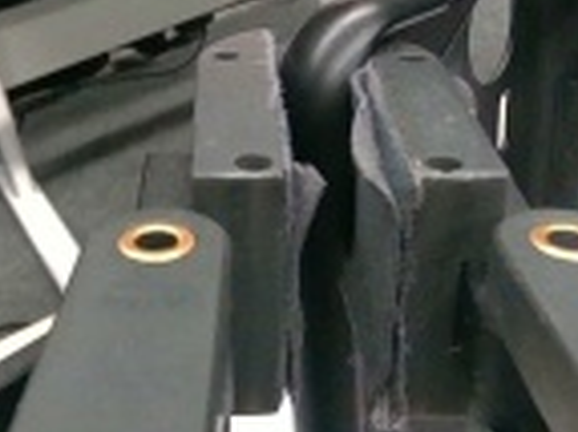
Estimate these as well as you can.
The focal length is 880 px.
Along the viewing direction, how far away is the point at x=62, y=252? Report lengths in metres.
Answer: Close to 1.63 m.
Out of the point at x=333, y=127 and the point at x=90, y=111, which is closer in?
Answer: The nearer one is the point at x=333, y=127.
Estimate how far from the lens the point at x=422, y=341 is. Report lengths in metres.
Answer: The depth is 0.09 m.
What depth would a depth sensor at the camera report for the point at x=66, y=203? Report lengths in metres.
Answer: Estimated at 1.80 m.
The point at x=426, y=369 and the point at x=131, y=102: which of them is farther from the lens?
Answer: Farther: the point at x=131, y=102
